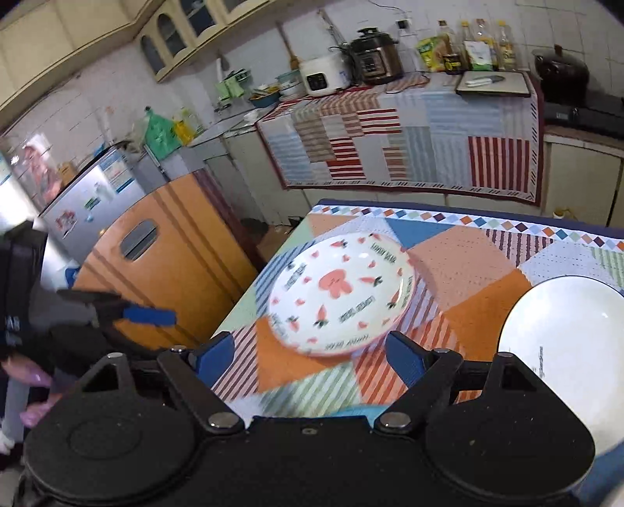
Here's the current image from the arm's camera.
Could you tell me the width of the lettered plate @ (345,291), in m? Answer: 0.194 metres.
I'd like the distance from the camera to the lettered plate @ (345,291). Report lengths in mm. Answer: 391 millimetres.
